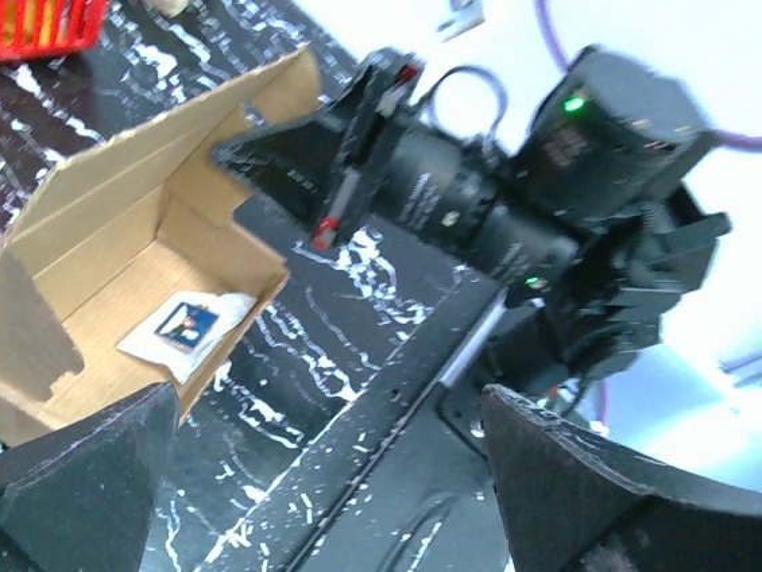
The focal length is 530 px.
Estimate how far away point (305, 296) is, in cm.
42.3
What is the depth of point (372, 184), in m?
0.268
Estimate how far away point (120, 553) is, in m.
0.112
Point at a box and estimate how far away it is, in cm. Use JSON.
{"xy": [131, 225], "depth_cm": 32.5}
